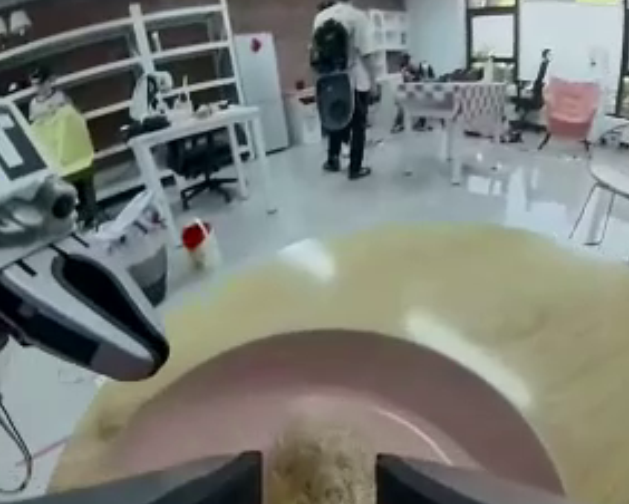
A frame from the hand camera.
<question>I'm trying to figure out if pixel (x=505, y=52) or pixel (x=331, y=384) is closer to the camera. Which?</question>
<answer>Pixel (x=331, y=384).</answer>
<question>Pixel (x=560, y=346) vs pixel (x=364, y=233): is the first one nearer the camera?</question>
<answer>Yes.</answer>
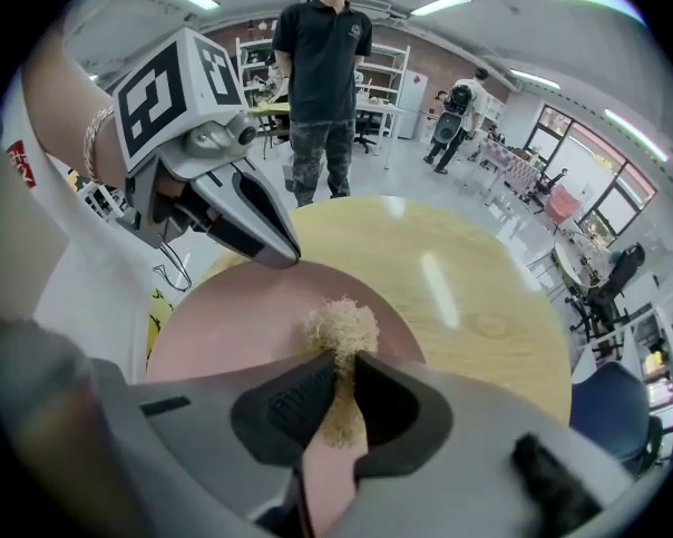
<question>I'm trying to figure out if pixel (x=432, y=231) or pixel (x=478, y=208) is closer to the camera. Which?</question>
<answer>Pixel (x=432, y=231).</answer>
<question>Pixel (x=378, y=300) vs pixel (x=403, y=228): is the first one nearer the camera?</question>
<answer>Yes.</answer>
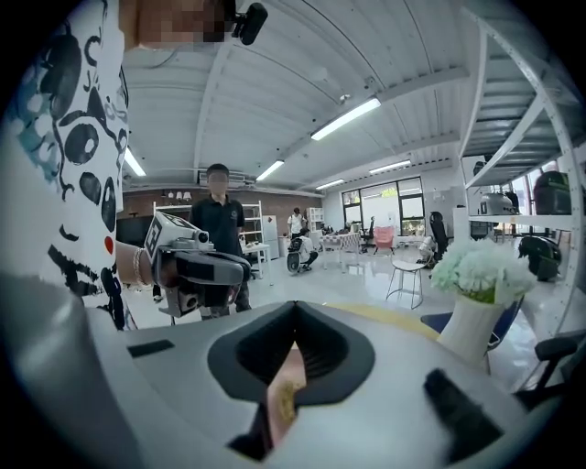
<question>I'm trying to figure out if pixel (x=406, y=150) or pixel (x=348, y=172) is closer to the camera. Which?</question>
<answer>Pixel (x=406, y=150).</answer>
<question>Pixel (x=396, y=149) vs pixel (x=309, y=297): is the first one nearer the camera?</question>
<answer>No.</answer>
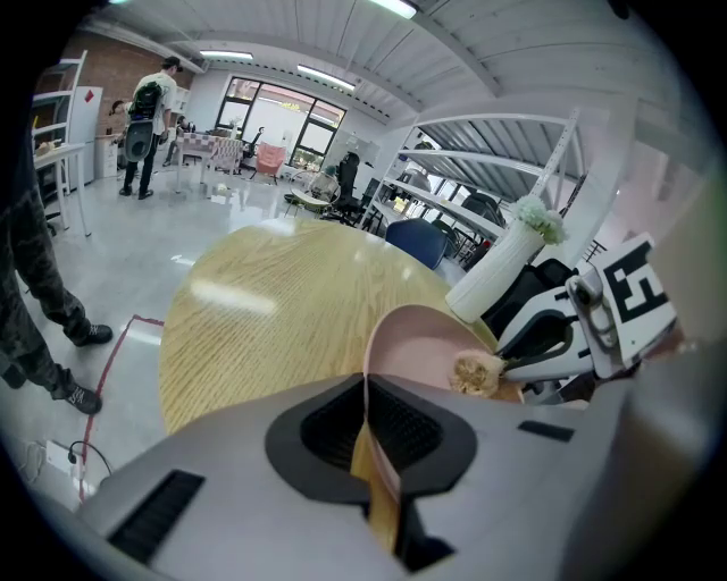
<question>I'm trying to figure out if pixel (x=300, y=297) or pixel (x=256, y=187) is closer to the camera. Which?</question>
<answer>Pixel (x=300, y=297).</answer>
<question>Pixel (x=272, y=268) vs pixel (x=287, y=166): is the first one nearer the camera?</question>
<answer>Yes.</answer>
